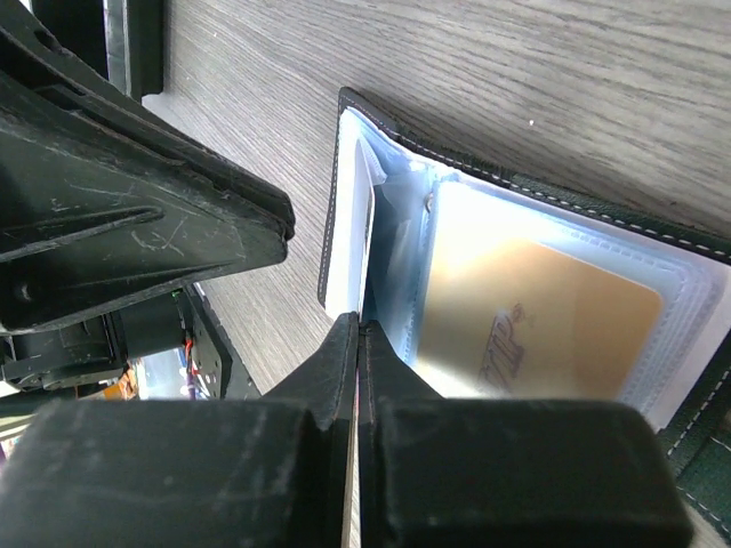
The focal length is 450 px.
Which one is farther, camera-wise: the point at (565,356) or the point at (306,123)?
the point at (306,123)

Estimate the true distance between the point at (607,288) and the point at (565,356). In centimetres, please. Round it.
2 cm

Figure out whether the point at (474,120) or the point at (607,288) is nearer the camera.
the point at (607,288)

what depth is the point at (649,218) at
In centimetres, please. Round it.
10 cm

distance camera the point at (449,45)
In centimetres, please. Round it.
14 cm

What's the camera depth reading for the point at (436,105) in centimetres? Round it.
15 cm

